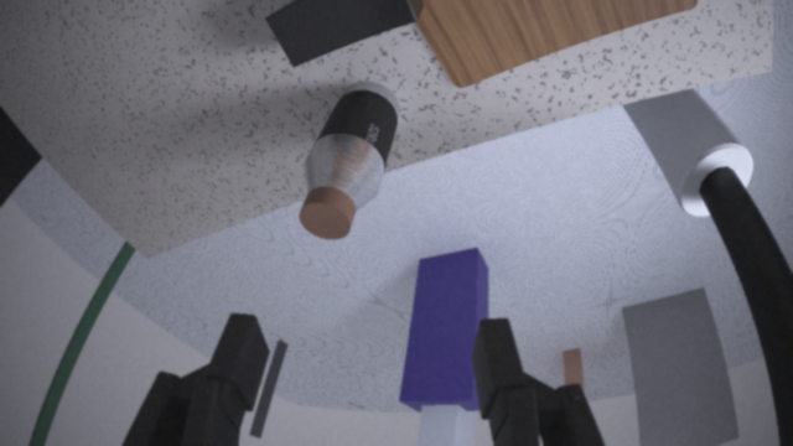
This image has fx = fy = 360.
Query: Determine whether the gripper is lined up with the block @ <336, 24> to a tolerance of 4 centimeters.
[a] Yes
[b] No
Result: b
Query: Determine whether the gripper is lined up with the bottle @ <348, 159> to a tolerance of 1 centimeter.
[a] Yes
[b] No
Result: b
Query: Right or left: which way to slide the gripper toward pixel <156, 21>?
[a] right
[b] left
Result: b
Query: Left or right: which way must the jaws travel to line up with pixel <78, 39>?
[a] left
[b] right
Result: a
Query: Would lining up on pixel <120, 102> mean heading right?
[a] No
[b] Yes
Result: a
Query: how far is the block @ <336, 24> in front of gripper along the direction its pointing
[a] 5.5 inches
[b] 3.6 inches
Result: a
